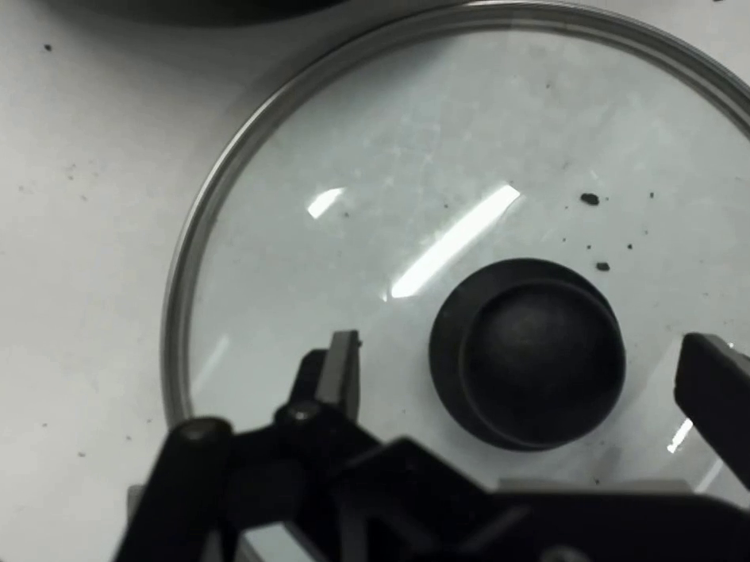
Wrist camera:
If an object at the centre and the lid were listed from left to right, would the lid be listed after or before the centre object?
Answer: After
A curtain is raised over the photo from its bottom edge. Which of the lid or the round black knob gets covered first?
Answer: The round black knob
